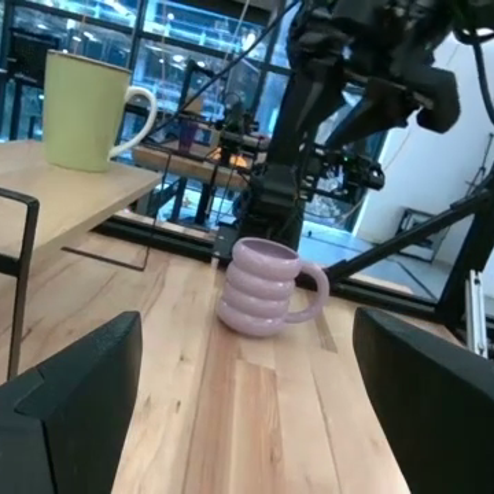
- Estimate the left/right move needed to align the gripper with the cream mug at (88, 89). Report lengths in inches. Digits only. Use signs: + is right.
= -5
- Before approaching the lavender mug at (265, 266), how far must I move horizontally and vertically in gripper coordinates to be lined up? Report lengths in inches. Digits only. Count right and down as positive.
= +2, +5
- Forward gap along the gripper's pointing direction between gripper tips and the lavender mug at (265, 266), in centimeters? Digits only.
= 38
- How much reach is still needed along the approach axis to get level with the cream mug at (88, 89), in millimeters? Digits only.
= 406
